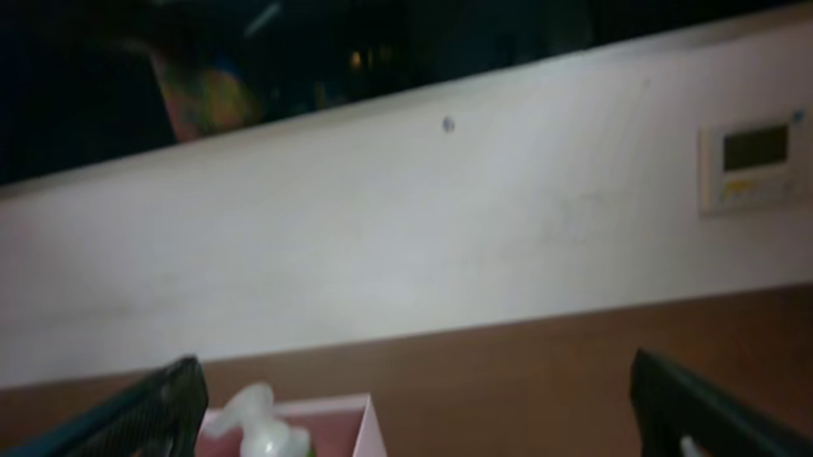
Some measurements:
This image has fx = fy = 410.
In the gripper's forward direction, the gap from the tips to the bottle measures 161 millimetres.
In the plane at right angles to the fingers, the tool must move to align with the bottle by 105 millimetres left and 220 millimetres down.
